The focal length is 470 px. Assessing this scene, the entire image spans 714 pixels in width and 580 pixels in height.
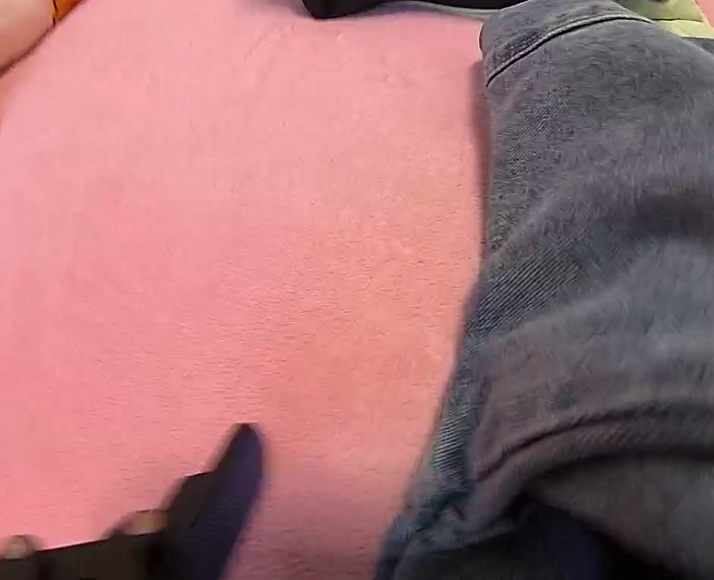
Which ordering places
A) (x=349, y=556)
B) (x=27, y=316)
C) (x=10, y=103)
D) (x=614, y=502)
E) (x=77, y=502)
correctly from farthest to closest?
(x=10, y=103) > (x=27, y=316) > (x=77, y=502) > (x=349, y=556) > (x=614, y=502)

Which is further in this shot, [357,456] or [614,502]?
[357,456]

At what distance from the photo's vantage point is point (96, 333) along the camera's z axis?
0.163 meters

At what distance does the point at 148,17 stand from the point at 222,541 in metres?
0.391

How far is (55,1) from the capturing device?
0.368 m

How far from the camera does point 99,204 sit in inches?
7.94

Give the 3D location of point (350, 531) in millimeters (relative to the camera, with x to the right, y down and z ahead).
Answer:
(-2, 64, 112)

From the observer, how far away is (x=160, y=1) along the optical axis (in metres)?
0.329

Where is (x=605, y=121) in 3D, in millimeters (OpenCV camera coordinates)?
(66, -47, 108)

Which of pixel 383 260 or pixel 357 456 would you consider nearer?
pixel 357 456

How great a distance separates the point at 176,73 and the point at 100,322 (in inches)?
6.55

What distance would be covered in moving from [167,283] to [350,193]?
0.077 metres

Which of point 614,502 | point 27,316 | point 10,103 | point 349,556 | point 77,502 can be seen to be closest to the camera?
point 614,502

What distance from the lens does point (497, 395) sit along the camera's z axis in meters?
0.099

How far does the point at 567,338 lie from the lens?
0.086 metres

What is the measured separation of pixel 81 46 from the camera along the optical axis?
324 mm

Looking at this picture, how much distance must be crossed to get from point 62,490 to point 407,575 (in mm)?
122

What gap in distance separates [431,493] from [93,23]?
0.485 meters

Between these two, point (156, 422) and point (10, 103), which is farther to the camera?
point (10, 103)

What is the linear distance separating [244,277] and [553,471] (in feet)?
0.393

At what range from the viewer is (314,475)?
0.123 meters

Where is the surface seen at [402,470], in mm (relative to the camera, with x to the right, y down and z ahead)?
(12, 49, 120)

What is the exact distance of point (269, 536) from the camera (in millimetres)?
114
